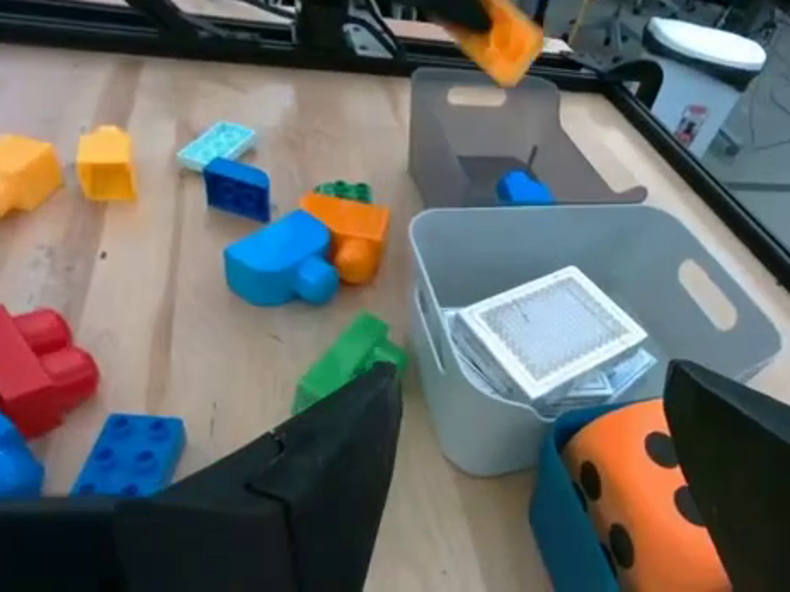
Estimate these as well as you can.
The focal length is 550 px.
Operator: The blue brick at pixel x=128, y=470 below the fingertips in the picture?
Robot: yes
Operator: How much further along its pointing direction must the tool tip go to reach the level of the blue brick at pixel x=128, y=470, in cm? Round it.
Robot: 10 cm
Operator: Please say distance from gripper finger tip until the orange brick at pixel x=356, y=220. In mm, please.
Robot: 292 mm
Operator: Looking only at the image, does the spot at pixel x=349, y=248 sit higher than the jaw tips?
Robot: yes
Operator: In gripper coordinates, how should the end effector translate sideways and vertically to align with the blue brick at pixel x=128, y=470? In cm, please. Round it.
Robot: 16 cm to the left; 10 cm down
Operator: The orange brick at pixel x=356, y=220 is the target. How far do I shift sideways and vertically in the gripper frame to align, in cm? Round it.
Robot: 9 cm to the left; 3 cm down
